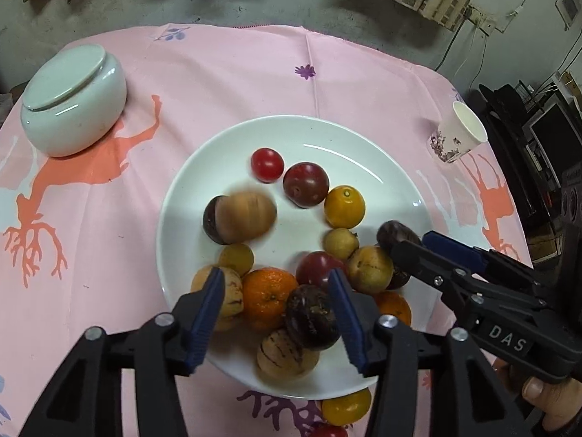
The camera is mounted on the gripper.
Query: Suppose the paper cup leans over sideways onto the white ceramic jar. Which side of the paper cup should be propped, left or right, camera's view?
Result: Left.
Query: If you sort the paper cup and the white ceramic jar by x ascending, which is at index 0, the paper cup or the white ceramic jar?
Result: The white ceramic jar.
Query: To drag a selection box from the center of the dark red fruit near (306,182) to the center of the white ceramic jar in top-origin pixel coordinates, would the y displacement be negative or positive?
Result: Negative.
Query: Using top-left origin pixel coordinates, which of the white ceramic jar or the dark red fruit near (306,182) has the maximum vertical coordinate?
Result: The dark red fruit.
